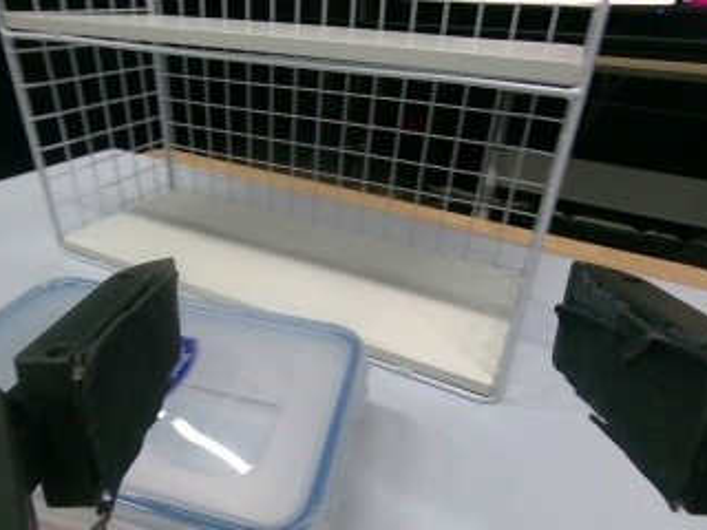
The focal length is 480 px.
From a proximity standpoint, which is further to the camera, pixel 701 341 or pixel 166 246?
pixel 166 246

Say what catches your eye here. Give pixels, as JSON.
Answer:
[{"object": "box", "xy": [217, 431]}]

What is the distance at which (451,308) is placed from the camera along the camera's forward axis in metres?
0.38

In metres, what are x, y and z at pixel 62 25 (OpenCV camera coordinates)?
(-0.199, -0.164, 0.312)

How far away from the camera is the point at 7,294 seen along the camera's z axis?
362 mm

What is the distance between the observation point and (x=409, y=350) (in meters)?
0.33

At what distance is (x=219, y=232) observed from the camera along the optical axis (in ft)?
1.50

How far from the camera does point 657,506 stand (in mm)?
254

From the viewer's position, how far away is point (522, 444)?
0.923ft

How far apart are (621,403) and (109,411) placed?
7.8 centimetres

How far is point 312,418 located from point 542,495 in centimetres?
13.6

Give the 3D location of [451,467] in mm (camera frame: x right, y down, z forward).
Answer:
(52, 110, 264)

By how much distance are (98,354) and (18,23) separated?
15.43 inches

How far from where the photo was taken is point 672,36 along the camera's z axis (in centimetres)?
134.2

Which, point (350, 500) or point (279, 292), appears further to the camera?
point (279, 292)

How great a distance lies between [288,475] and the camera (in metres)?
0.18

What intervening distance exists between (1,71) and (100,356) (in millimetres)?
919

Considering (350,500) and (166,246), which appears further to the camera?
(166,246)
